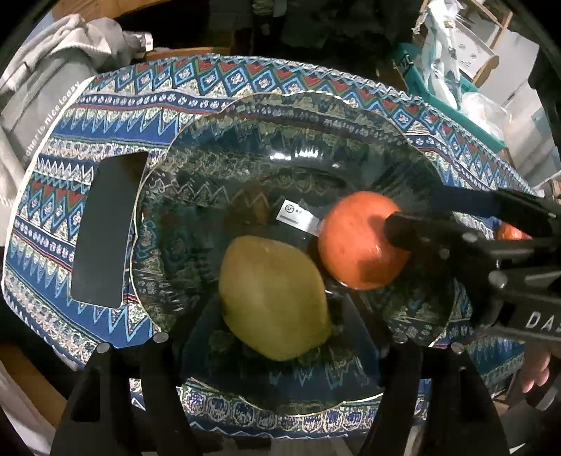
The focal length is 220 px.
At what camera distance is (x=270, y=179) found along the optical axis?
0.633ft

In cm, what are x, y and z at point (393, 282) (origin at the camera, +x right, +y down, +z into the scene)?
(9.9, 4.7, 16.6)

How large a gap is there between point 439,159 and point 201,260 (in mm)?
270

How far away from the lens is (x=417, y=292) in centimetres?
15.7

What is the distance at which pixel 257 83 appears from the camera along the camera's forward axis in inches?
8.47

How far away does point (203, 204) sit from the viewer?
183mm

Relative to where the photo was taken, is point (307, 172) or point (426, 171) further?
point (307, 172)

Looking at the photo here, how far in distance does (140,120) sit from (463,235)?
30.1 cm

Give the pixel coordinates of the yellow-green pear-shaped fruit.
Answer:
[275, 298]

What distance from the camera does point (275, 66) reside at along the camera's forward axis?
21.9cm

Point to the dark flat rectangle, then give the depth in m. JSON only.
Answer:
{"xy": [104, 229], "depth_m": 0.157}

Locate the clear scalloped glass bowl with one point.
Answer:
(281, 105)

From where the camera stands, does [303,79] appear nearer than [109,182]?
No

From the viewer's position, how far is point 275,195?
18.8 centimetres

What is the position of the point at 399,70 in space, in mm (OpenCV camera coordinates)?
(283, -379, 355)

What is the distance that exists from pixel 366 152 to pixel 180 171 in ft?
0.580

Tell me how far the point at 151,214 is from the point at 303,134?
0.541 feet

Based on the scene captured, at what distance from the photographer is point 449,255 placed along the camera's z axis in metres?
0.067

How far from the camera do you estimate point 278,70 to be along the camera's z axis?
21.9 centimetres

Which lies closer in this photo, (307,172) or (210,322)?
(210,322)
